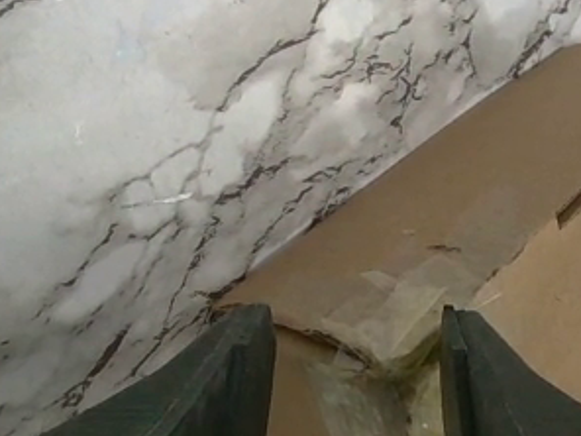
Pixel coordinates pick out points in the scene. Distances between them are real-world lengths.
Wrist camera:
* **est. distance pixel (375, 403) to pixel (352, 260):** 0.045 meters
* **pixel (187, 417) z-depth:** 0.091 meters
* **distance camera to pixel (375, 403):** 0.147 meters
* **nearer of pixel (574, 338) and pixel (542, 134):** pixel (574, 338)
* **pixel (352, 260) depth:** 0.184 meters
